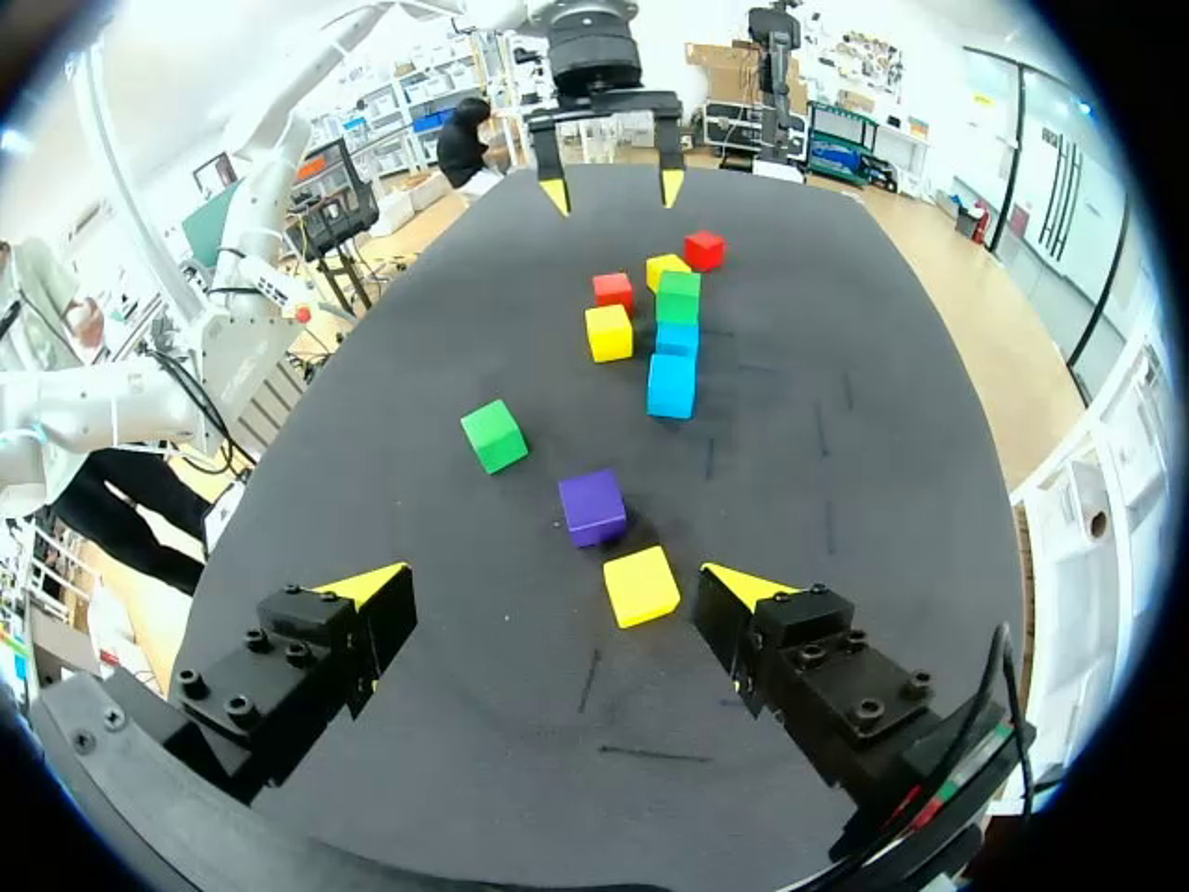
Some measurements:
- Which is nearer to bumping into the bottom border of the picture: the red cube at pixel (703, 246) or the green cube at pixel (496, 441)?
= the green cube
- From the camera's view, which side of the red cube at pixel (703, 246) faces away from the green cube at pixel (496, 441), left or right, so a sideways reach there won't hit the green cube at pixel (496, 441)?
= right
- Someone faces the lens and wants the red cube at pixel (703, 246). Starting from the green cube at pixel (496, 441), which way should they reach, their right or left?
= left
